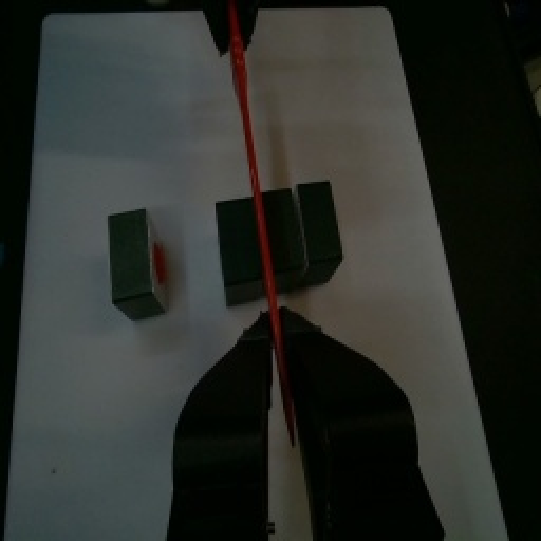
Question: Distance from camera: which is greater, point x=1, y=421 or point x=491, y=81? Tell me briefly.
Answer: Ranking point x=1, y=421 and point x=491, y=81 by depth, the farther comes out as point x=491, y=81.

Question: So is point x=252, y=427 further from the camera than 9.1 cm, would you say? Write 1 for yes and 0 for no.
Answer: 0

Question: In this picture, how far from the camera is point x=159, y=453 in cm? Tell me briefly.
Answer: Along the camera's viewing axis, point x=159, y=453 is 17.5 cm out.

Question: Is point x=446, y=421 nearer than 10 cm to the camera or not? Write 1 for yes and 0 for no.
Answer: 0

